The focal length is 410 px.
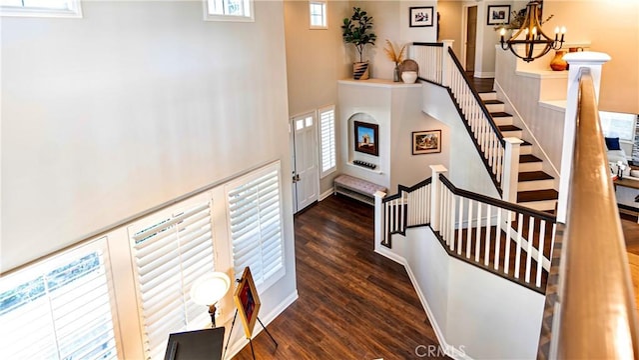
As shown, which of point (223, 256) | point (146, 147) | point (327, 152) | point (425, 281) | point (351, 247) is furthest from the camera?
point (327, 152)

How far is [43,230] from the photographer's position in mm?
2736

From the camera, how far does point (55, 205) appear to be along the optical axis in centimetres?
278

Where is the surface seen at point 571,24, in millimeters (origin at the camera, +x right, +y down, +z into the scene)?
(4053, -2496, 6625)

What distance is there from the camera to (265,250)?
487 cm

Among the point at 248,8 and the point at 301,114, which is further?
the point at 301,114

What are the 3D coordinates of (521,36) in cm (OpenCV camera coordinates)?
(337, -239, 688)

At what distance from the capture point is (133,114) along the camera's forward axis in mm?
3217

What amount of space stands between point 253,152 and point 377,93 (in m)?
4.92

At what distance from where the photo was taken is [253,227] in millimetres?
4617

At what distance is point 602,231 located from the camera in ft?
2.25

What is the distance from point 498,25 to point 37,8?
932cm

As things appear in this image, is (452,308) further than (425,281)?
No

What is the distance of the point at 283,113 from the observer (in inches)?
195

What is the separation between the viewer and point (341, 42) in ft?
30.8

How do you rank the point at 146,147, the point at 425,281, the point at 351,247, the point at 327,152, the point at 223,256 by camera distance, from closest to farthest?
the point at 146,147, the point at 223,256, the point at 425,281, the point at 351,247, the point at 327,152

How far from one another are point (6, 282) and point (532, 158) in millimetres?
6328

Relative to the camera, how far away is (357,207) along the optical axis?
9.17 m

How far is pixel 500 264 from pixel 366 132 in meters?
5.40

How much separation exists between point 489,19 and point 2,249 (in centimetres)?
986

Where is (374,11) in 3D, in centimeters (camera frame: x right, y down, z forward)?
(124, -377, 924)

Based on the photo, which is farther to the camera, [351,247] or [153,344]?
[351,247]

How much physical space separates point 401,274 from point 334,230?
6.45ft
